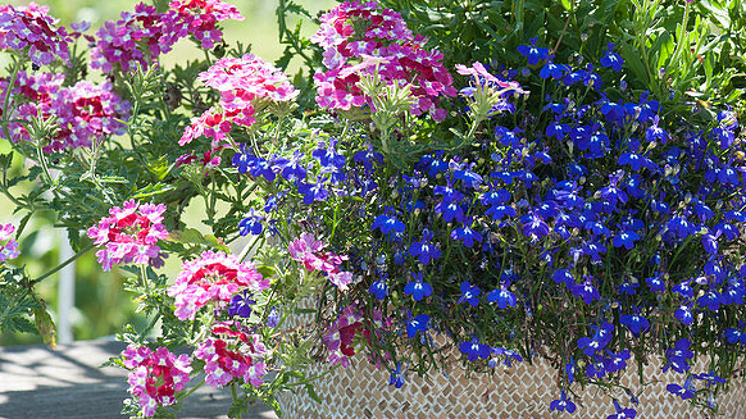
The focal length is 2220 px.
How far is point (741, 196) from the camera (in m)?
1.39
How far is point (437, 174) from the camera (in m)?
1.33
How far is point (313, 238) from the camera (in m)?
1.33
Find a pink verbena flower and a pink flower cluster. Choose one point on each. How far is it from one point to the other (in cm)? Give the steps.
Pink verbena flower: pixel (212, 282), depth ~ 130.7 cm
Pink flower cluster: pixel (376, 59), depth ~ 131.5 cm
Gap across the image ~ 16.3 cm
Depth gap = 131.5 - 130.7 = 0.8 cm
Distance = sqrt(gap across the image**2 + depth gap**2) = sqrt(16.3**2 + 0.8**2) = 16.3 cm
